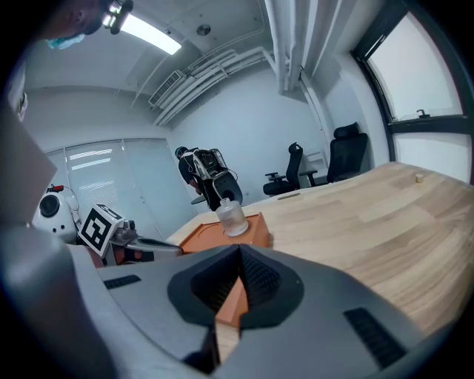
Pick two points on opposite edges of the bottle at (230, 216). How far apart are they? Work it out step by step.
Physical size ~ 6.2 cm
Edge pixels: (220, 221), (242, 211)
Size in pixels = sqrt((242 - 220)**2 + (221 - 211)**2) = 24 px
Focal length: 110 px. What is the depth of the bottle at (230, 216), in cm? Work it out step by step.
Distance from the camera = focal length * physical size / size in pixels = 110 * 6.2 / 24 = 28.4 cm
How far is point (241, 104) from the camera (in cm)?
188.0
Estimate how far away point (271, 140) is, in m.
1.908
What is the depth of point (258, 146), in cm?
201.3
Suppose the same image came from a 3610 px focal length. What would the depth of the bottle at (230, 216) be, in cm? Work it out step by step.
Distance from the camera = focal length * physical size / size in pixels = 3610 * 6.2 / 24 = 932.6 cm
